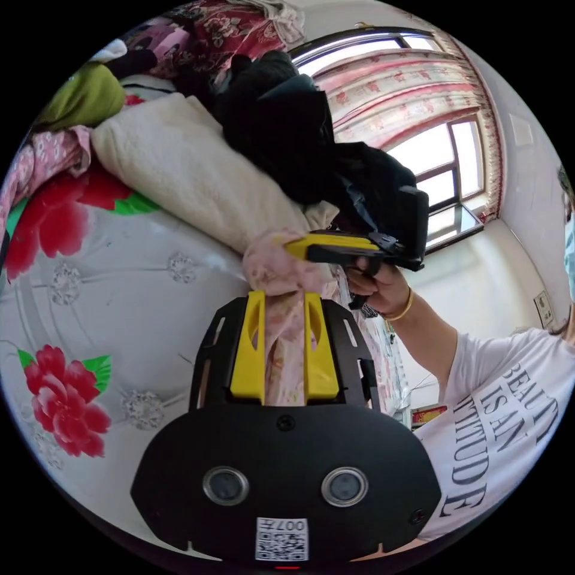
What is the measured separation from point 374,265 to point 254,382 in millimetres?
172

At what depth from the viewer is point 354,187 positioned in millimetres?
405

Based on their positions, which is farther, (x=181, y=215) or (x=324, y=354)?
(x=181, y=215)

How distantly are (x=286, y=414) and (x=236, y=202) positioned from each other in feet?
0.81

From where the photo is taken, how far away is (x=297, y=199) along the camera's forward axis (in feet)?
1.32

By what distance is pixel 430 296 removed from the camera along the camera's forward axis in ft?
5.36

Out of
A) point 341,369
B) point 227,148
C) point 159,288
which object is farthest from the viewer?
point 227,148

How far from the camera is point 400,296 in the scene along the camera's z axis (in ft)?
0.71

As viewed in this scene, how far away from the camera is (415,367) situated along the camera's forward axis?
4.846 feet

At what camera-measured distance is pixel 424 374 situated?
1.38m

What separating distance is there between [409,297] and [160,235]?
33.9 cm

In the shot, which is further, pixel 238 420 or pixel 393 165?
pixel 393 165

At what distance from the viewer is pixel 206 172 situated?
0.591 feet

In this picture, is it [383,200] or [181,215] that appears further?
[383,200]

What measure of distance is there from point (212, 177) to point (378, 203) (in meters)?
0.46

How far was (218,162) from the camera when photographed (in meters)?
0.20

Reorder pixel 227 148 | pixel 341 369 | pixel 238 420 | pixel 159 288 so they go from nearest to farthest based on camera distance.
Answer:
pixel 238 420 < pixel 341 369 < pixel 159 288 < pixel 227 148

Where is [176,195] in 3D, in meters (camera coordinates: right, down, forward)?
(-0.125, -0.108, 0.143)

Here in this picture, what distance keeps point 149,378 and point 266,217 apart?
0.897 ft

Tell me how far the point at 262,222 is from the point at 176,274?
0.16m

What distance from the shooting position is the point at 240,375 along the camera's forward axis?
0.217ft

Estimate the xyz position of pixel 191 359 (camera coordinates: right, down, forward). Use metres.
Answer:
(-0.091, 0.062, 0.134)

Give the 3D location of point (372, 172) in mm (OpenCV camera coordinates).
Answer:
(238, -346, 375)
